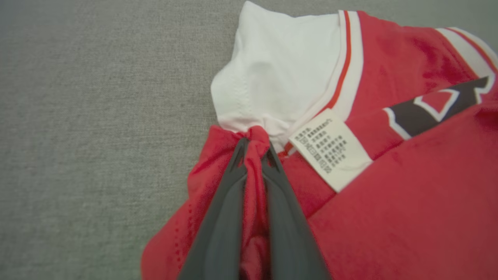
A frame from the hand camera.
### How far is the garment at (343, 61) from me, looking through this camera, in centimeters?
13.3 centimeters

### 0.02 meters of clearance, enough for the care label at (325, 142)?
no

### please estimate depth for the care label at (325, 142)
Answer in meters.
0.089 meters

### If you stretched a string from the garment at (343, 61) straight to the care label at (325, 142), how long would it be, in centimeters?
7.8 centimeters

